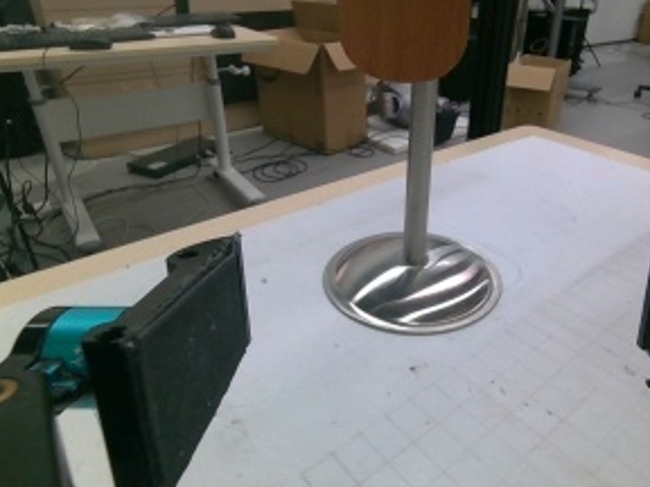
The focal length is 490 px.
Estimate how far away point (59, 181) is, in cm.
168.4
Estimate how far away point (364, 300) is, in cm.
37.9
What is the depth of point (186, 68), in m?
1.973
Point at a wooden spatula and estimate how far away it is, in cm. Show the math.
Pixel: (402, 5)
Edge pixels: (341, 25), (468, 25)
Size in the image = 468 - 341 = 127 px
Actual size ~ 7.2 cm
Depth = focal length * actual size / size in the image = 490 * 7.2 / 127 = 27.8 cm
